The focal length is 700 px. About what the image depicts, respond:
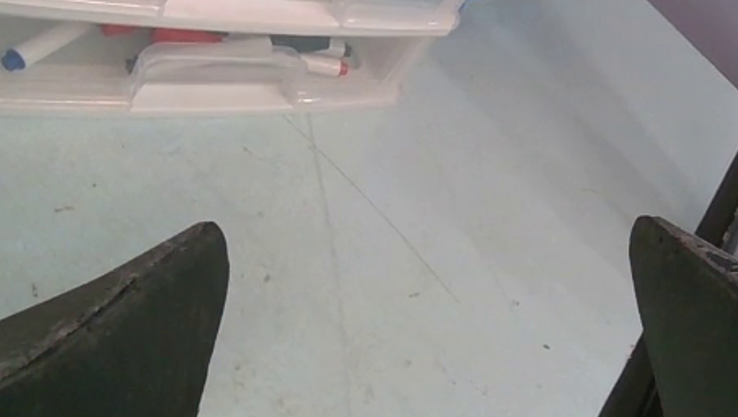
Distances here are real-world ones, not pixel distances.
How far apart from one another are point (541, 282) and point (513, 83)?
0.15m

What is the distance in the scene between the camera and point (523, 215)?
0.42 m

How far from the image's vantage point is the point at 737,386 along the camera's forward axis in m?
0.10

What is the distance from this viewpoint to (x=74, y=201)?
30.8 centimetres

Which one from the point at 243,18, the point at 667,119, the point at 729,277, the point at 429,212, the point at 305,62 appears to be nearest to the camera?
the point at 729,277

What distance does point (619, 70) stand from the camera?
554 millimetres

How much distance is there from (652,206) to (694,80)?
191 mm

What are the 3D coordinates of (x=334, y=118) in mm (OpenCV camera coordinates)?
(-18, -51, 396)

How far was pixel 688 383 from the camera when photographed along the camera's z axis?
0.11 m

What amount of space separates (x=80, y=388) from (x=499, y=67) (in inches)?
16.93

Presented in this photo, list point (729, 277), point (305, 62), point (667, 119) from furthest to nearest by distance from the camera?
1. point (667, 119)
2. point (305, 62)
3. point (729, 277)

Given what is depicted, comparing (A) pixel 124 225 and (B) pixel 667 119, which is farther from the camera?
(B) pixel 667 119

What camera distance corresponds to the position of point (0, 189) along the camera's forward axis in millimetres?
298

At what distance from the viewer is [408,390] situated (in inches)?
13.01

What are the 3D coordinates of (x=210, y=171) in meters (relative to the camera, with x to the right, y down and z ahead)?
(-0.075, -0.018, 0.343)

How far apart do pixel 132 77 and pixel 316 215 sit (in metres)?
0.11

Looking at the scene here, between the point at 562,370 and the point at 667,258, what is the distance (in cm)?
26.8

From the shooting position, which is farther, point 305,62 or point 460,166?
point 460,166

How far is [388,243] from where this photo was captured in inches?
14.46

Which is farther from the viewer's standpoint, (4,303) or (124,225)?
(124,225)

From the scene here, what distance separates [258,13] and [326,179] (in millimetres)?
100

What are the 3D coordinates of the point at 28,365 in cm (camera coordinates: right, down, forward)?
(-3.8, 1.7, 8.3)

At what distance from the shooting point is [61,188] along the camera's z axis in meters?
0.31
